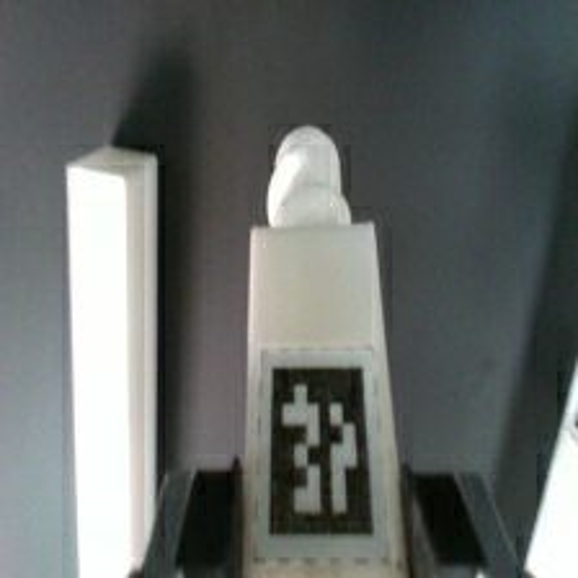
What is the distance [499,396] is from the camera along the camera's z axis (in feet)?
0.59

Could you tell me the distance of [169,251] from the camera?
0.576 feet

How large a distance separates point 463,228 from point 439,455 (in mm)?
60

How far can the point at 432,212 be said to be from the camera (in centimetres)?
16.8

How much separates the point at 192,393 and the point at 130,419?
0.03 meters

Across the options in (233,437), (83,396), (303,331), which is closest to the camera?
(303,331)

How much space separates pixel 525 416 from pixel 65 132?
20.8cm

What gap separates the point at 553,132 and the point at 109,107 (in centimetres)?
17.7

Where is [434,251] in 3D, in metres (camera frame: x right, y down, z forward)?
(0.059, -0.008, 0.170)

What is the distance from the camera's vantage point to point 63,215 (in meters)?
0.17

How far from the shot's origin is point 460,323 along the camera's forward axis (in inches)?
6.90

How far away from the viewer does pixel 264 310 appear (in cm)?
9.2

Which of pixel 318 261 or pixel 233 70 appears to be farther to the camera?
pixel 233 70

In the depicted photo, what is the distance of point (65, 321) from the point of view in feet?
0.60

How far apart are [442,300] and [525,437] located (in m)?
0.05

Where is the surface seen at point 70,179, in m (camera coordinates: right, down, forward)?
(-0.077, -0.021, 0.142)

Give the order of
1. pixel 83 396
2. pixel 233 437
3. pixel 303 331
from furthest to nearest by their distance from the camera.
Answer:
pixel 233 437 > pixel 83 396 > pixel 303 331

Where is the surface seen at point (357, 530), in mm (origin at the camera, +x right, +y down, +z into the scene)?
(12, 26, 78)

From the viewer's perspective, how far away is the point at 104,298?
150 millimetres

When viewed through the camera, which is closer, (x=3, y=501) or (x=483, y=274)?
(x=483, y=274)

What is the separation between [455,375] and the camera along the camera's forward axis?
17.9cm

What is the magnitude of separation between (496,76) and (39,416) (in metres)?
0.22

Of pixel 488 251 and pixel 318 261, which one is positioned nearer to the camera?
pixel 318 261
